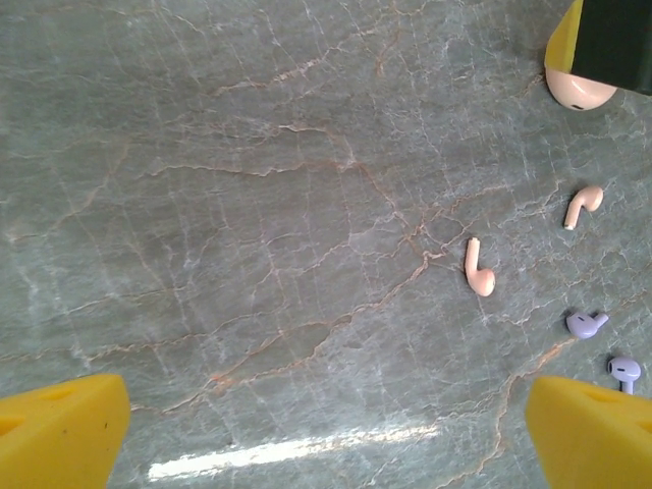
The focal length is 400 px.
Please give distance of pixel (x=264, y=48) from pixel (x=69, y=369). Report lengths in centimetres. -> 17.0 cm
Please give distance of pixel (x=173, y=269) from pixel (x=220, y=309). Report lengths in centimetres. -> 2.8 cm
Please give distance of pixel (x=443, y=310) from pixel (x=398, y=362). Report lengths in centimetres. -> 3.9 cm
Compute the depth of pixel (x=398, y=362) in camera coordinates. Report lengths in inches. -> 8.5 in
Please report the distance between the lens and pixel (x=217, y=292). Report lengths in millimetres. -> 187 mm
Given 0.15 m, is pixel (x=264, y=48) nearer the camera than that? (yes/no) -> no
